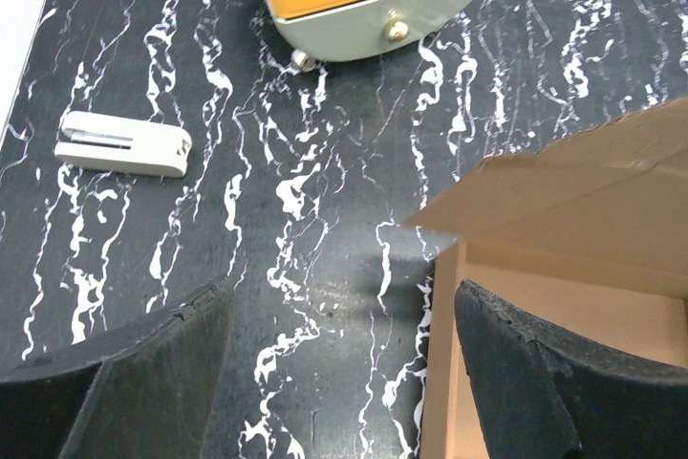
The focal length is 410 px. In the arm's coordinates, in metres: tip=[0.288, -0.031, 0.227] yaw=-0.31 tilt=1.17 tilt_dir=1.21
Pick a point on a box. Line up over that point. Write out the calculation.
Box: at (606, 225)
Going straight down, the gripper lands at: (313, 326)
Error right in the image ≈ 0.159 m
Error up in the image ≈ 0.047 m
Image right, in the arm's axes = (cos(yaw), sin(yaw)) = (cos(-0.31), sin(-0.31)) = (0.952, -0.305)
Image up, in the arm's axes = (-sin(yaw), cos(yaw)) = (0.305, 0.952)
Move = error right × image right + error up × image up = 0.159 × (0.952, -0.305) + 0.047 × (0.305, 0.952) = (0.166, -0.004) m
Target = tip + move = (0.288, -0.031) + (0.166, -0.004) = (0.454, -0.035) m
Length of the move = √(0.166² + (-0.004)²) = 0.166 m
Already lined up (within 0.02 m)? 0.166 ≥ 0.02, so no
